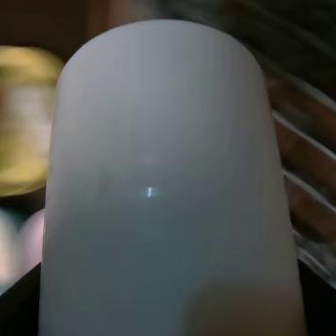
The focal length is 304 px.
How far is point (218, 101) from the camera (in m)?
0.071
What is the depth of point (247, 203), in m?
0.066
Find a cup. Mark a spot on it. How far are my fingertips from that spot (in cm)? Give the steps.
Where the fingertips would meet: pixel (163, 277), depth ≈ 9.5 cm
Cup: pixel (163, 168), depth ≈ 6.3 cm
Ahead = object depth − fingertip depth = 6.3 − 9.5 = -3.2 cm
Right of the fingertips ≈ 0.0 cm
Down from the fingertips ≈ -3.4 cm
Total distance = √(ahead² + right² + down²) = √((-3.2)² + 0.0² + (-3.4)²) = 4.7 cm
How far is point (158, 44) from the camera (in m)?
0.073
